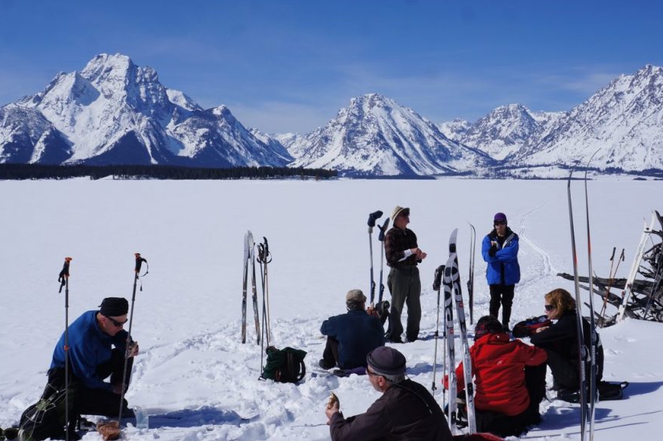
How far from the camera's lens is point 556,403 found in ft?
20.1

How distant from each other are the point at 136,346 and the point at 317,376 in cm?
243

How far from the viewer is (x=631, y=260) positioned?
1831cm

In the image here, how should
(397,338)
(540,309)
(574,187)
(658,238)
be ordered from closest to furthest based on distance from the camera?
(397,338), (540,309), (658,238), (574,187)

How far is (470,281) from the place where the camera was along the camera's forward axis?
10.4m

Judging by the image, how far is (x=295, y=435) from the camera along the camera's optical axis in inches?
218

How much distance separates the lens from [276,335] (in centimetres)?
1002

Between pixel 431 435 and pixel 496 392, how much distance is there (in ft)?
4.96

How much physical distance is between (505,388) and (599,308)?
7.39m

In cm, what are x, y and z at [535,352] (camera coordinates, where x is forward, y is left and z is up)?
(530, -190, -123)

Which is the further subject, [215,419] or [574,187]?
[574,187]

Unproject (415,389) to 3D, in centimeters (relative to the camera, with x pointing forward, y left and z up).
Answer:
(402, -59, -119)

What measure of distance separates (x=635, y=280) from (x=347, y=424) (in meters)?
8.40

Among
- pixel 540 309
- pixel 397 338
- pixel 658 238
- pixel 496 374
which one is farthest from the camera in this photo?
pixel 658 238

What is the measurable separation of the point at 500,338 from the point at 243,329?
5.09 m

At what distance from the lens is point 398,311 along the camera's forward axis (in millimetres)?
8988

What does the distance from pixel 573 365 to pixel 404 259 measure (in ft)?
9.95

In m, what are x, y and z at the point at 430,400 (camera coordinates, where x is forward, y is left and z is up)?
(4.04, -0.70, -1.28)

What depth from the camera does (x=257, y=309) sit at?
8.91m

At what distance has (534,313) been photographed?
11.7 m

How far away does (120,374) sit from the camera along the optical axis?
5.87 m

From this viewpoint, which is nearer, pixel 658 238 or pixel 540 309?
pixel 540 309

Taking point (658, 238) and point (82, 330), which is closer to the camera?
point (82, 330)
